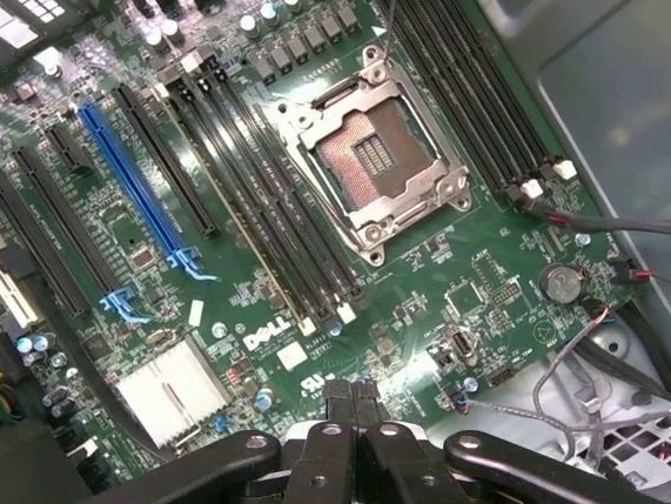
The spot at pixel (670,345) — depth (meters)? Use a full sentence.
The camera sees the spot at pixel (670,345) at a depth of 0.271 m.

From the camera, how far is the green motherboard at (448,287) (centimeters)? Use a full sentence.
Measured from the camera, the green motherboard at (448,287) is 25.6 cm away.

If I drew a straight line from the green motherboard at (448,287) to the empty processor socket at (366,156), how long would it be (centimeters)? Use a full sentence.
In the real scene, the green motherboard at (448,287) and the empty processor socket at (366,156) are separated by 8.4 cm, point to point.

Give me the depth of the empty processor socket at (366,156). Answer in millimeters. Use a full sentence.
The camera sees the empty processor socket at (366,156) at a depth of 250 mm.

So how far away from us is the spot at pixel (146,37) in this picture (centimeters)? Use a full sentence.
Seen from the camera, the spot at pixel (146,37) lies at a depth of 24.7 cm.

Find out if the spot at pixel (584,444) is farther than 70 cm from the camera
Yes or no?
no

